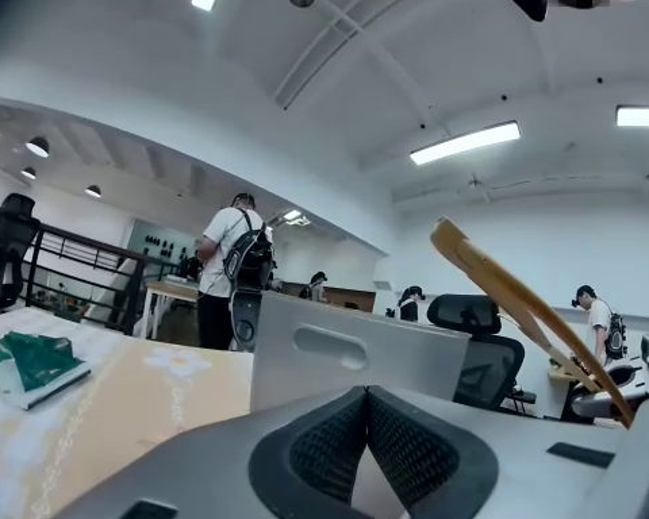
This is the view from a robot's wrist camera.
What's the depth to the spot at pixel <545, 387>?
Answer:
4.4 feet
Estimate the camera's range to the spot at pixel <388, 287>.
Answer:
12.4 feet
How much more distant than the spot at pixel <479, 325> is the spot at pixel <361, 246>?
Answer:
13.9 feet
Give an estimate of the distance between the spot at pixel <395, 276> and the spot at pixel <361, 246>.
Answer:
4.5 feet
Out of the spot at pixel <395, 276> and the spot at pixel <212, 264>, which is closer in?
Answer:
the spot at pixel <212, 264>
